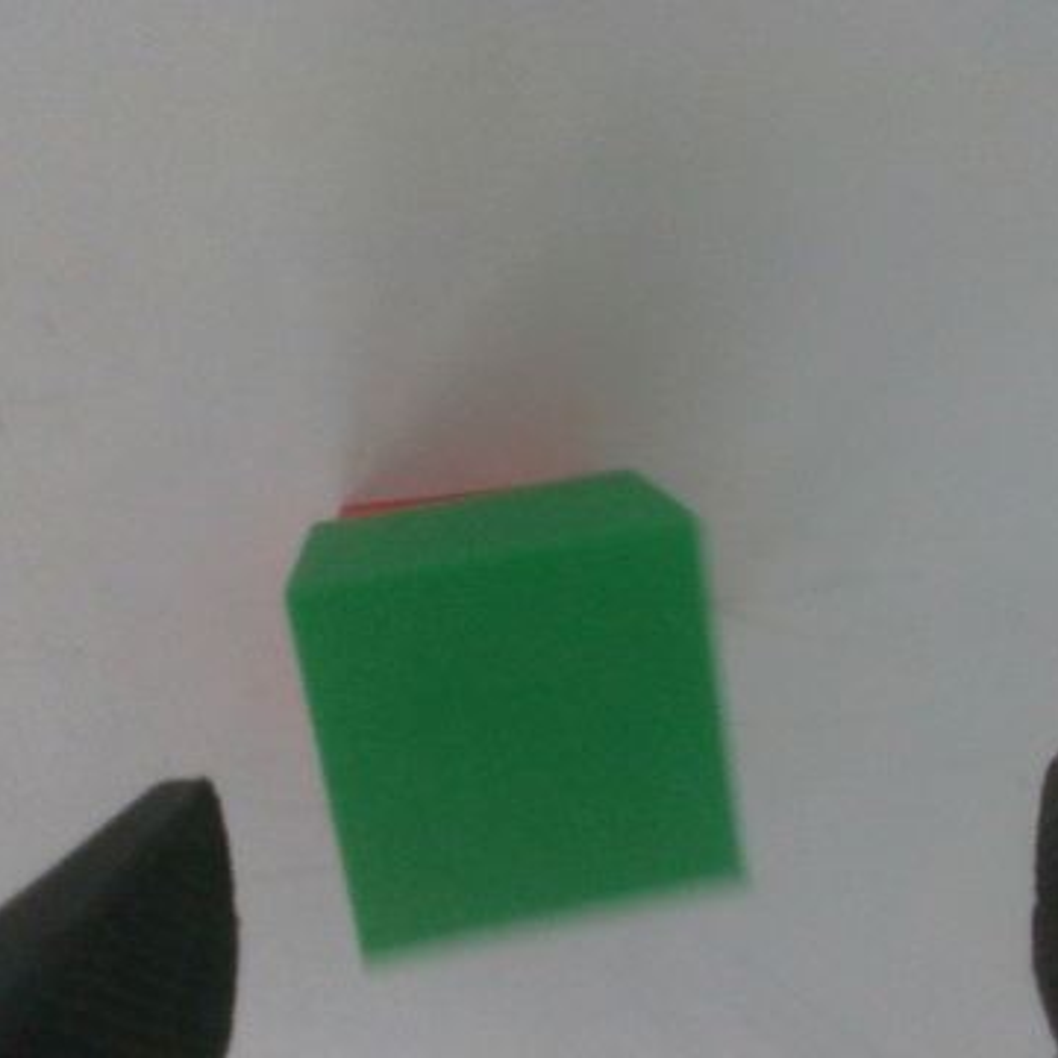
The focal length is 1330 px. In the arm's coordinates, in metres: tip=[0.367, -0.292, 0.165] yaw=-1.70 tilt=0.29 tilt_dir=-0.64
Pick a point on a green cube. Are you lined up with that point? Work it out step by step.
Green cube: at (512, 706)
Spot straight below the gripper: (605, 741)
Gap right in the picture ≈ -0.011 m
Gap up in the picture ≈ 0.005 m
Picture right, in the arm's axes = (cos(yaw), sin(yaw)) = (cos(-1.70), sin(-1.70)) = (-0.129, -0.992)
Picture up, in the arm's axes = (-sin(yaw), cos(yaw)) = (0.992, -0.129)
Move = gap right × picture right + gap up × picture up = -0.011 × (-0.129, -0.992) + 0.005 × (0.992, -0.129) = (0.006, 0.010) m
Goal = tip + move = (0.367, -0.292) + (0.006, 0.010) = (0.373, -0.282) m
Distance to move = √(0.006² + 0.010²) = 0.012 m
Lined up (within 0.02 m)? 0.012 < 0.02, so yes
